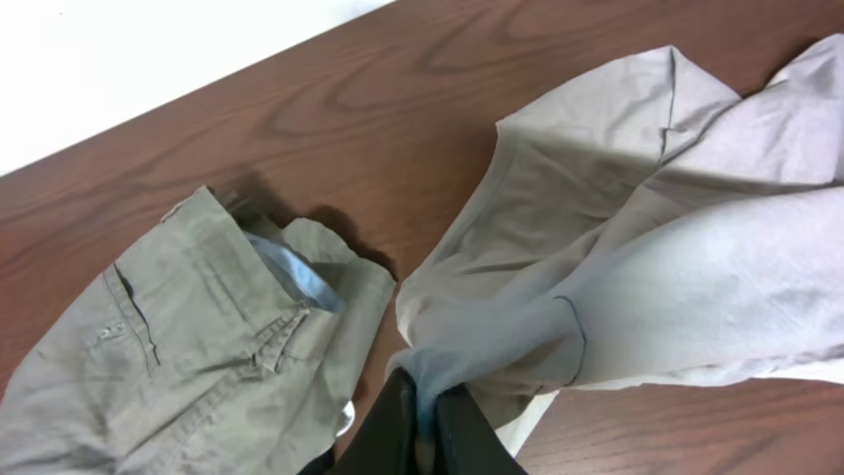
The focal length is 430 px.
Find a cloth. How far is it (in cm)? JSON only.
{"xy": [186, 376], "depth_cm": 30.8}
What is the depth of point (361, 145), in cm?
46.6
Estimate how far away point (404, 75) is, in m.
0.48
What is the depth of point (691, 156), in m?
0.36
